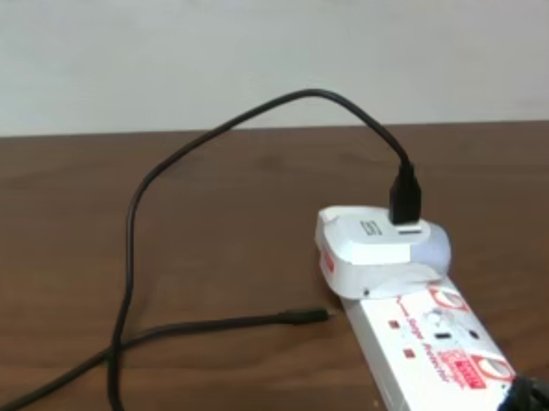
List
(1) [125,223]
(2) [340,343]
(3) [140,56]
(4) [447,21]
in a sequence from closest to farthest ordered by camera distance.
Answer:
(2) [340,343], (1) [125,223], (3) [140,56], (4) [447,21]

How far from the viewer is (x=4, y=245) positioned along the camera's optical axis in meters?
0.414

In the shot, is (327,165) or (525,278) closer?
(525,278)

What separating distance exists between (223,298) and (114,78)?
0.291 metres

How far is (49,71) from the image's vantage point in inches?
21.78

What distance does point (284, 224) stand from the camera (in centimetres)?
45.6

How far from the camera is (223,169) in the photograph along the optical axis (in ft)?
1.749

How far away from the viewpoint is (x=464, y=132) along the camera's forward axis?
0.629m

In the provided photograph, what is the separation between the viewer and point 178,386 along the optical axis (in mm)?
312

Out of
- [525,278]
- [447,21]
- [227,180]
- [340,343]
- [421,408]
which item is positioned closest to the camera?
[421,408]

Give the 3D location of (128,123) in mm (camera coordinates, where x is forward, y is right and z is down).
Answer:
(592, -146, -83)

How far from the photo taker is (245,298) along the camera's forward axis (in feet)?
1.239

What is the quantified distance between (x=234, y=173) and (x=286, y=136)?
0.098 metres

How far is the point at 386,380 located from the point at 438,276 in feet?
0.263

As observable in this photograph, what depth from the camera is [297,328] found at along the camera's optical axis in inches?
14.02

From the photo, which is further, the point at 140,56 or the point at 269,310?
the point at 140,56

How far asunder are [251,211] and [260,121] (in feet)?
0.560

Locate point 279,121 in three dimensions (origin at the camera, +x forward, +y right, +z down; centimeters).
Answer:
(61.8, 0.2, -8.5)

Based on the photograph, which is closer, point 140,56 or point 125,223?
point 125,223

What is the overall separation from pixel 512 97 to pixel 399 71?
4.87 inches

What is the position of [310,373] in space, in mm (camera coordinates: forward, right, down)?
(325, 18, 90)

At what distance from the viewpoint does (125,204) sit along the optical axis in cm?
47.3

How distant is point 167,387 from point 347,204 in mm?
232
